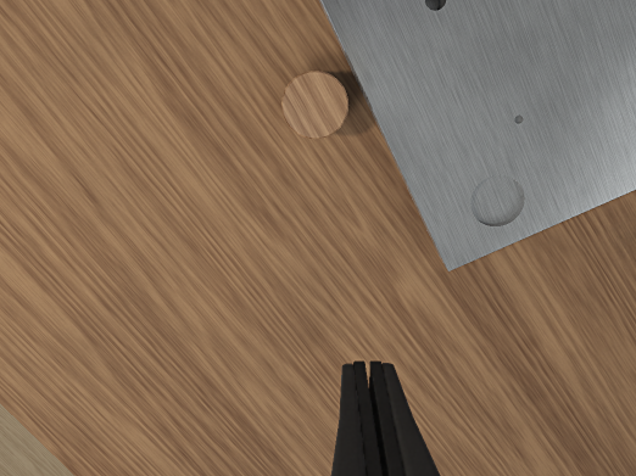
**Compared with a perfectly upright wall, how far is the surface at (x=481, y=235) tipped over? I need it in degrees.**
90

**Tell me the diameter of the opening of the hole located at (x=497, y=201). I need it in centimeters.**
2.8

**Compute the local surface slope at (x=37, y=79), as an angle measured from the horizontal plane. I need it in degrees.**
0

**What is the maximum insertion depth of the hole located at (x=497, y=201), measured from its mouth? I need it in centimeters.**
0.5

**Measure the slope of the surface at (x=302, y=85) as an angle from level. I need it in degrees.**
0

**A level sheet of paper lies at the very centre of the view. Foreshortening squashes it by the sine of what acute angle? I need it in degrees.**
70

